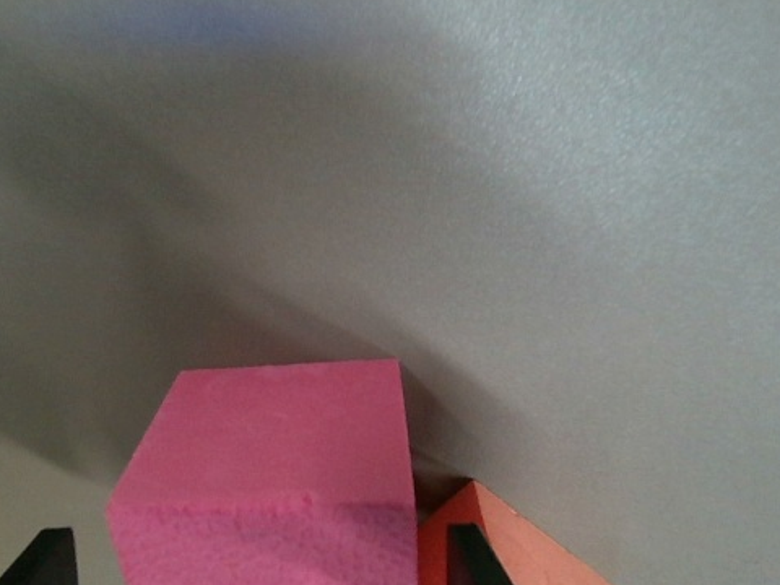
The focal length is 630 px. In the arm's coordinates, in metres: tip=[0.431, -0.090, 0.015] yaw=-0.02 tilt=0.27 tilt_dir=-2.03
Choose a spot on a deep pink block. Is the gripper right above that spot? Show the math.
Deep pink block: pixel (270, 550)
Where the gripper would land: (263, 535)
Offset right in the picture ~ 0.008 m
Offset up in the picture ~ 0.027 m (measured in the arm's xy plane; from this camera angle, the point appears below the landing spot)
Picture right, in the arm's axes = (cos(yaw), sin(yaw)) = (cos(-0.02), sin(-0.02)) = (1.000, -0.020)
Picture up, in the arm's axes = (-sin(yaw), cos(yaw)) = (0.020, 1.000)
Move = offset right * picture right + offset up * picture up = 0.008 * (1.000, -0.020) + 0.027 * (0.020, 1.000) = (0.009, 0.027) m
New position = tip + move = (0.431, -0.090) + (0.009, 0.027) = (0.440, -0.063) m
Distance to move = sqrt(0.009**2 + 0.027**2) = 0.028 m
Lined up (within 0.02 m)? 0.028 >= 0.02, so no
